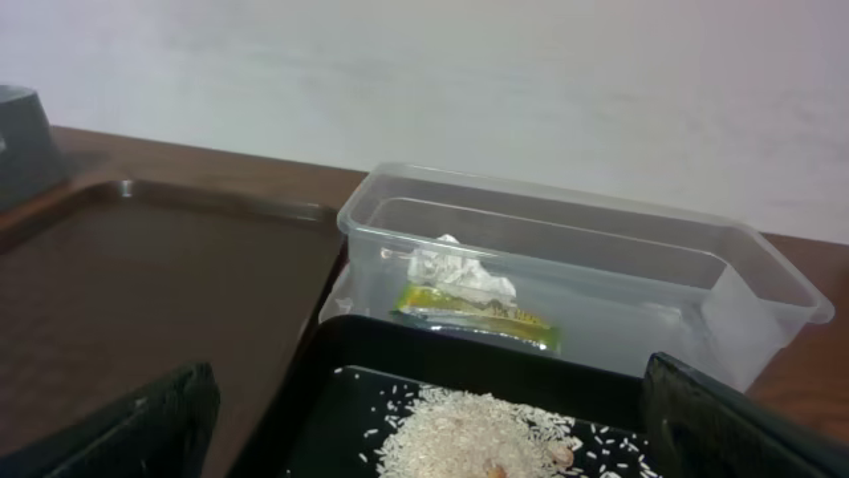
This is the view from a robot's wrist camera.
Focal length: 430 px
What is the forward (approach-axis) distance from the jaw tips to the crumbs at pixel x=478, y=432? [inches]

4.9

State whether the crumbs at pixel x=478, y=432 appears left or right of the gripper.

right

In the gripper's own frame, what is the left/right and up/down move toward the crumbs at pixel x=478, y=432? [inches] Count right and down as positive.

[1.4, 6.1]

